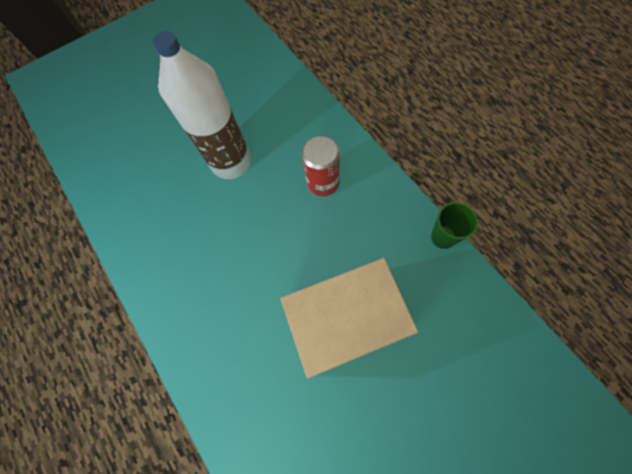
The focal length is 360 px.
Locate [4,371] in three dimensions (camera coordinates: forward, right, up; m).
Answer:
(1.301, -1.063, -0.458)

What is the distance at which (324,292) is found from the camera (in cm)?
57.1

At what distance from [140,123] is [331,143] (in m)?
0.466

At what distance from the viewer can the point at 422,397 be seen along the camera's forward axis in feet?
1.982

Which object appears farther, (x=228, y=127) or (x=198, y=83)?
(x=228, y=127)

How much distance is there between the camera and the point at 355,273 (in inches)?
22.72

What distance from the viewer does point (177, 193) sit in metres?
0.752

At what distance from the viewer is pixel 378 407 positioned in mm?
604

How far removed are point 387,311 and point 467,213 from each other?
22.4 cm

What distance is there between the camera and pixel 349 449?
588mm

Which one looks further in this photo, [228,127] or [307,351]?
[228,127]

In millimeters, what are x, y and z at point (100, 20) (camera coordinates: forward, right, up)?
(1816, -1082, 1086)

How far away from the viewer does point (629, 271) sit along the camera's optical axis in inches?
49.89

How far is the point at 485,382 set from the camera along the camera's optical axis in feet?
1.984

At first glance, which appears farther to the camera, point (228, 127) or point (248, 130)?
point (248, 130)

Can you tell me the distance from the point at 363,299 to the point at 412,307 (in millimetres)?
134

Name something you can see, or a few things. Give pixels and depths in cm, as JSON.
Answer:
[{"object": "can", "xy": [321, 165], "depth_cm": 61.4}, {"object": "cup", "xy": [454, 224], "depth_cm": 66.5}, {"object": "box", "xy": [346, 316], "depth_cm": 55.7}, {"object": "bottle", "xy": [200, 108], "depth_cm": 54.8}]

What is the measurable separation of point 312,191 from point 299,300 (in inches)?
9.49
